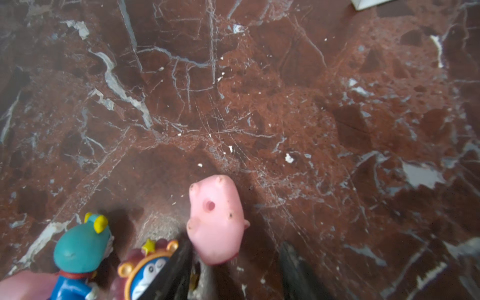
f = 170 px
Which border of the frame, right or left, lies nearest the teal figurine located at (84,246)?
Answer:
left
In a selfie-style mirrored version of this photo, is the teal figurine located at (84,246) on the right side?
Answer:
yes
